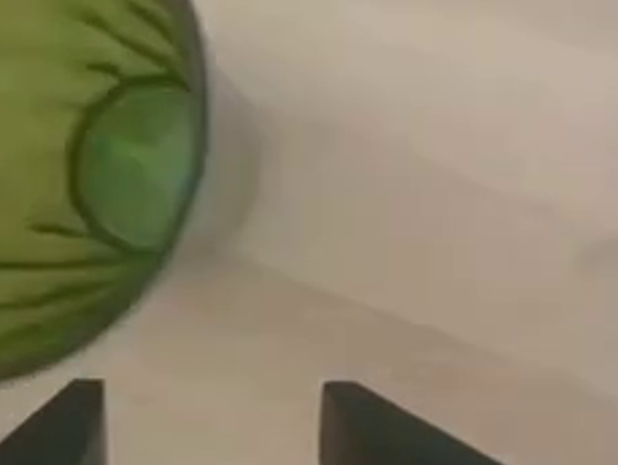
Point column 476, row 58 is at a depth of thirty centimetres.
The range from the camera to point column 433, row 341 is thirty centimetres.
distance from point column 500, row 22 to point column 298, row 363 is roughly twelve centimetres
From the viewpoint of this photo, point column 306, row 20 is thirty centimetres away.
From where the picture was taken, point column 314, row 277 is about thirty centimetres away.
